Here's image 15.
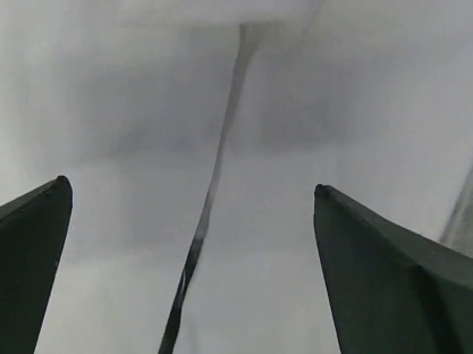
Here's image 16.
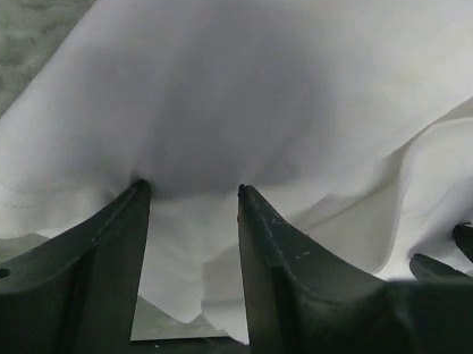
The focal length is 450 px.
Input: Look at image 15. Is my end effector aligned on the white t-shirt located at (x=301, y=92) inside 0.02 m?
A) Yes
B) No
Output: B
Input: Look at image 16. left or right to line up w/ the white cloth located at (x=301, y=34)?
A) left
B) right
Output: B
